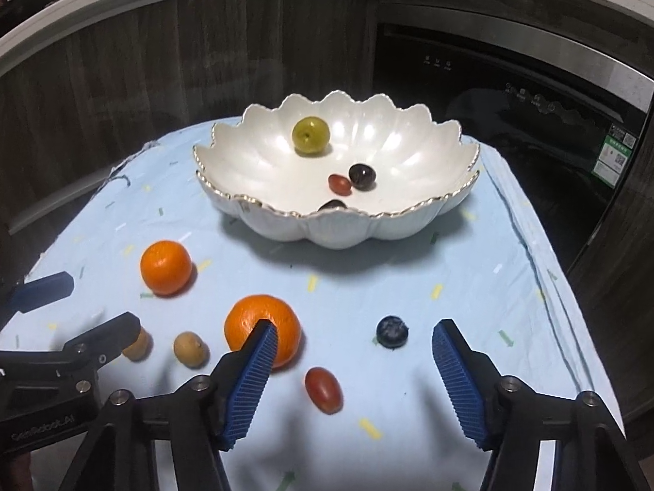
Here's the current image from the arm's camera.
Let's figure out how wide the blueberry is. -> 0.021 metres
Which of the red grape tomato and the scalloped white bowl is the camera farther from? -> the scalloped white bowl
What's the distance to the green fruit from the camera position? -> 0.343 metres
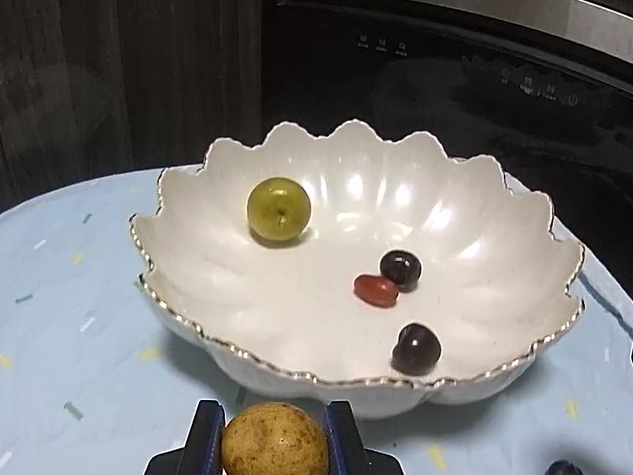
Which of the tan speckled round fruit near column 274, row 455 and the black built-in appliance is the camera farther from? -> the black built-in appliance
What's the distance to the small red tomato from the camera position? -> 0.300 metres
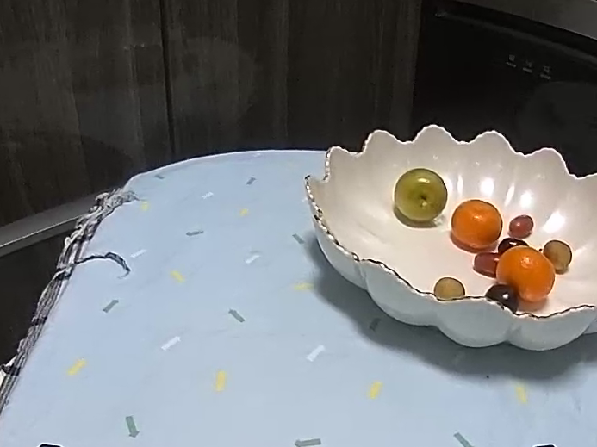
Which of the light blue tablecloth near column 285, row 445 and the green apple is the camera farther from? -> the green apple
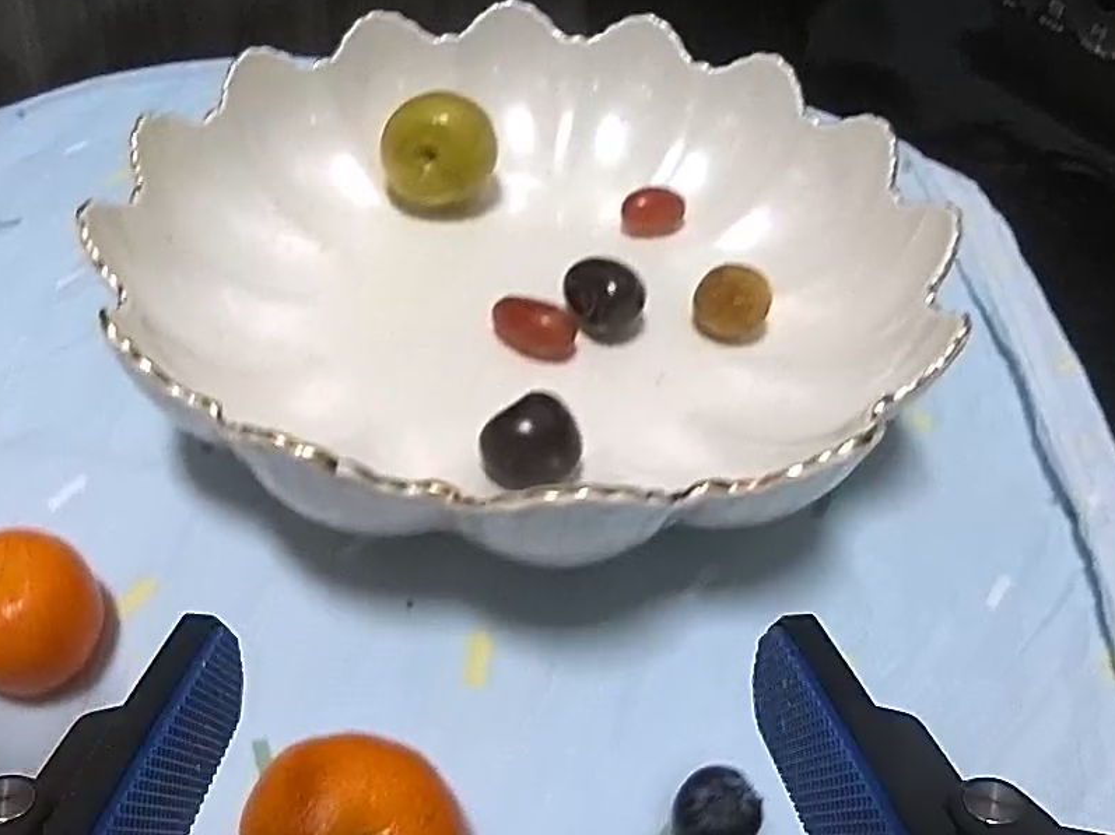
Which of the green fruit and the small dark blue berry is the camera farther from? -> the green fruit
